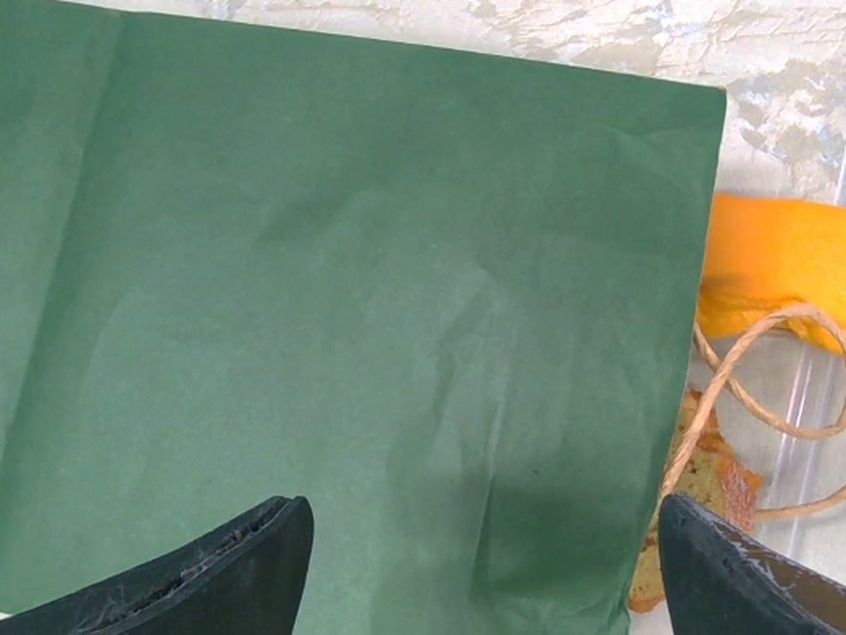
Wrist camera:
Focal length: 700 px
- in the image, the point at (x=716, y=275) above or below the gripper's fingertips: above
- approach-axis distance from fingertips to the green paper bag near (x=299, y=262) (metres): 0.100
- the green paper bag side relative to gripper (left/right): left
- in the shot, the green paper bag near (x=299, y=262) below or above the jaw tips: above
